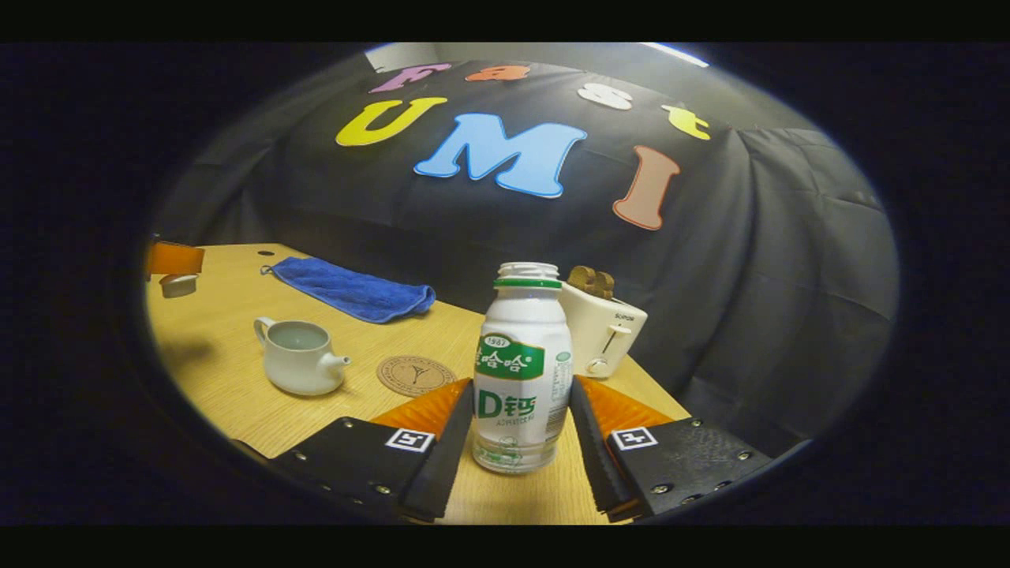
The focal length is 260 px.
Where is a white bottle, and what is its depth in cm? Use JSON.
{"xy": [524, 345], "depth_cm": 12.0}
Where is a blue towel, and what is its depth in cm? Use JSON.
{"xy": [366, 297], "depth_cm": 41.1}
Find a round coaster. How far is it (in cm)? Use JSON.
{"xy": [412, 373], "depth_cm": 26.5}
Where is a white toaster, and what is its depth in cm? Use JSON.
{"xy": [604, 320], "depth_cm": 35.7}
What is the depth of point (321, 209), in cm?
60.1
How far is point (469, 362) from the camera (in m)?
0.339
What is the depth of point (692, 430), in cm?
6.6
